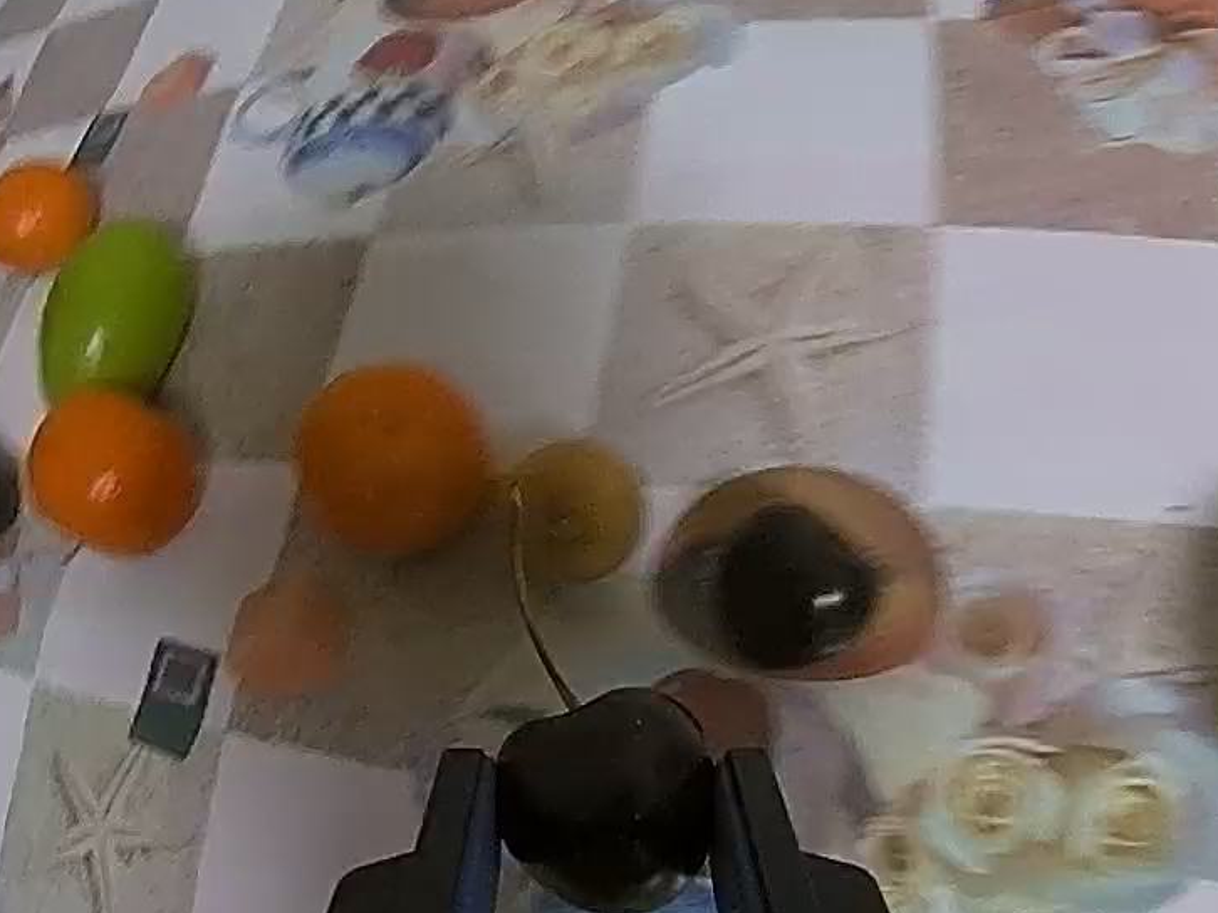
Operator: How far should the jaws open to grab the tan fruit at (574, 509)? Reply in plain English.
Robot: Probably around 22mm.
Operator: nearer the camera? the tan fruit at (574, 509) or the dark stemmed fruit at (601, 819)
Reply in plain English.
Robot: The dark stemmed fruit is in front.
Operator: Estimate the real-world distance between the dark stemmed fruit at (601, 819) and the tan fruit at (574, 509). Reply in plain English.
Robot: roughly 73mm
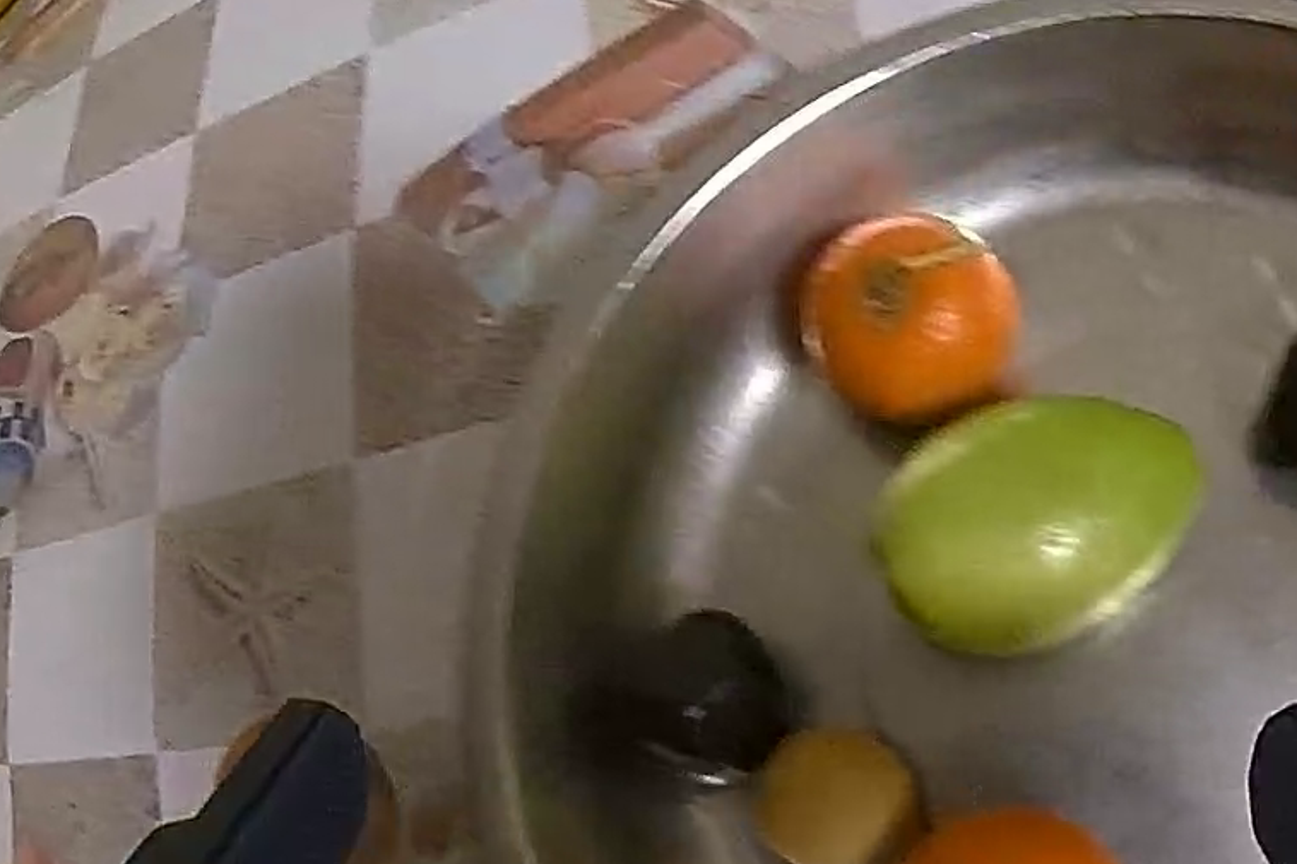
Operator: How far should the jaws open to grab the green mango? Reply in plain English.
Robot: Probably around 54mm.
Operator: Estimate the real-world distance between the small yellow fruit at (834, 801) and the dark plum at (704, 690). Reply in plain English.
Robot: roughly 28mm
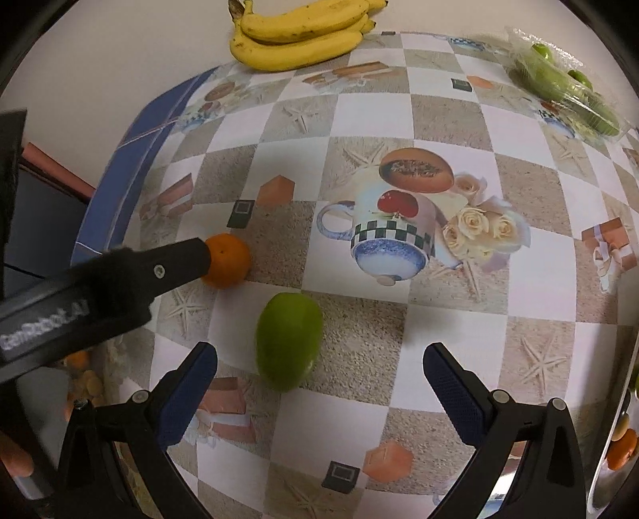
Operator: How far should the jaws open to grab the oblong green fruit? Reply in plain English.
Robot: Probably around 35mm.
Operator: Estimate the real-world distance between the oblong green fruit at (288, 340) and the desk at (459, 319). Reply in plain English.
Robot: roughly 97mm
